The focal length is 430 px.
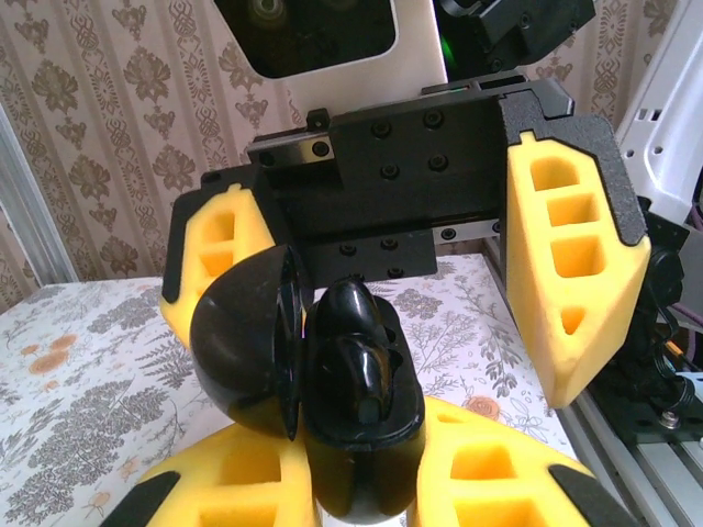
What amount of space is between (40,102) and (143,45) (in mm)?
190

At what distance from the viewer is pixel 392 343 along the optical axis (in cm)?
8.5

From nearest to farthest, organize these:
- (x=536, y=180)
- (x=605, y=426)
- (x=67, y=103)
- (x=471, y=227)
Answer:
(x=536, y=180) < (x=471, y=227) < (x=605, y=426) < (x=67, y=103)

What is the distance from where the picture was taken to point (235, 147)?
63.9 cm

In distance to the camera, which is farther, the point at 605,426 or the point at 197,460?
the point at 605,426

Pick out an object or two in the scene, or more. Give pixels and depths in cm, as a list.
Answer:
- charging case [368, 450]: 6.1 cm

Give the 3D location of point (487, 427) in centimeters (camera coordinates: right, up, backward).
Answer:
(2.3, -2.9, -7.6)

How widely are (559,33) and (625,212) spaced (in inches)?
5.99

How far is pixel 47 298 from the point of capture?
0.658m

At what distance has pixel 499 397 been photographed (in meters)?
0.367

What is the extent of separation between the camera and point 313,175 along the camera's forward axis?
0.509 feet

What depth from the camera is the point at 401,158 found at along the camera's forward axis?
0.138 meters

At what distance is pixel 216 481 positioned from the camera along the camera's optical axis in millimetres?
68

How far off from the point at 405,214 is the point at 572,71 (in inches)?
21.76

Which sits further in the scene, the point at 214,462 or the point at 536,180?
the point at 536,180

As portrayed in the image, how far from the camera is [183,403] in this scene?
1.329 ft

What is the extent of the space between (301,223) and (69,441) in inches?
14.26

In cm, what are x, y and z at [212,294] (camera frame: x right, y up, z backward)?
(-2.5, -0.5, -7.4)
